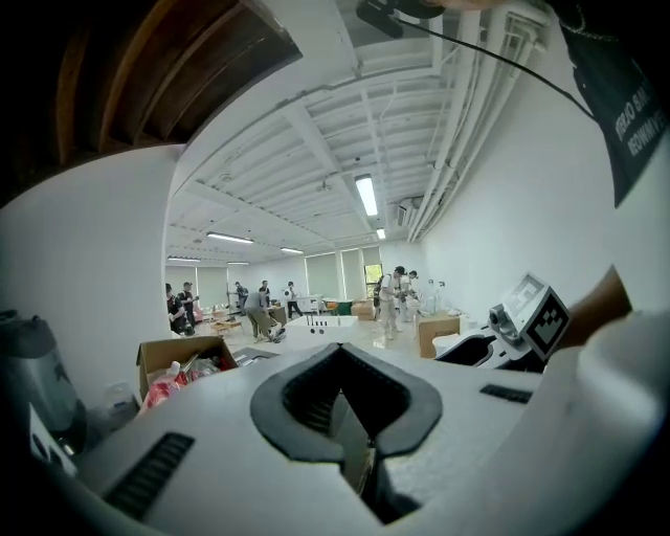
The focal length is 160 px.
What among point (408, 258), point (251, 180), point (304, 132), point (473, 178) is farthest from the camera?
point (408, 258)

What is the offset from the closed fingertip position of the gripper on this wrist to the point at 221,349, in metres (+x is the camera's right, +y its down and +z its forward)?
(-0.808, 0.524, 0.764)

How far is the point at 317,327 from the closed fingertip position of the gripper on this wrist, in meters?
3.172

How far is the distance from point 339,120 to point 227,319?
572.0 cm

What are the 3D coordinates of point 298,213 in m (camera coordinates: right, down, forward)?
(-0.811, -1.135, 3.222)

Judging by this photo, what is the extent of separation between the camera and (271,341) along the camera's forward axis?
361.8 centimetres

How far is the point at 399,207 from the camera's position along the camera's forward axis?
9.507ft

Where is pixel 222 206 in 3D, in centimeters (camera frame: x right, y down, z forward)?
(-182.7, -94.9, 210.9)

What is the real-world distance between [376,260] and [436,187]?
9.633 ft

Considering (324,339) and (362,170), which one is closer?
(362,170)

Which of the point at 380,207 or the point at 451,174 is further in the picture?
the point at 380,207

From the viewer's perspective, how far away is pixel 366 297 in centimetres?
467.7

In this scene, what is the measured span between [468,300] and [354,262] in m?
3.230

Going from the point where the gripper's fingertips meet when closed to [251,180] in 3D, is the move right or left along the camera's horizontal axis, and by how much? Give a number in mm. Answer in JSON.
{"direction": "left", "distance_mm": 1215}

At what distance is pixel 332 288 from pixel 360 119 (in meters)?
4.298

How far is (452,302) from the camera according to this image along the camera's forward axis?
2732mm

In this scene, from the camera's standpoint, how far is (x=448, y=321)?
2.097 meters

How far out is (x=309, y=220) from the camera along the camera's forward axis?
3.608 metres

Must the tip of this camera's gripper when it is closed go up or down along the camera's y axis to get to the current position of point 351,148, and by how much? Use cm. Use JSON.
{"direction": "up", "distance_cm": 141.2}

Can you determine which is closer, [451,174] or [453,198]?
[451,174]

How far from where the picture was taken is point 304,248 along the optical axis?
15.607 feet

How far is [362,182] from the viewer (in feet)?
5.582

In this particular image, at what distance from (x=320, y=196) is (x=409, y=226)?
2532 mm

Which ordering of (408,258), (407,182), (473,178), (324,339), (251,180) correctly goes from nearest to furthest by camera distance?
(473,178) < (251,180) < (407,182) < (324,339) < (408,258)

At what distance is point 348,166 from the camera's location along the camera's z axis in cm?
190.3

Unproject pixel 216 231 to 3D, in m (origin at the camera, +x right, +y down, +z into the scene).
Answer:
(-3.014, -0.855, 3.333)

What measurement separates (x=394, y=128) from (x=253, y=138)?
143.3 cm
